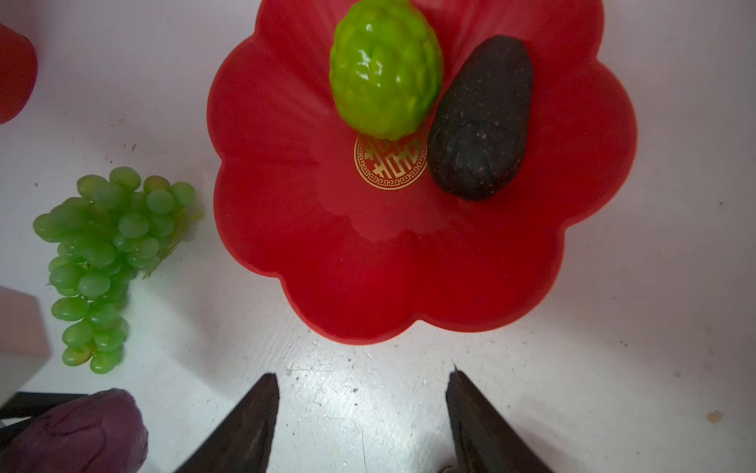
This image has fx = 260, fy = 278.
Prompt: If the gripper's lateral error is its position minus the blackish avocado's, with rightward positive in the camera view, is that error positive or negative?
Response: negative

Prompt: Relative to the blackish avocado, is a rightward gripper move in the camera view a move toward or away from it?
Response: toward

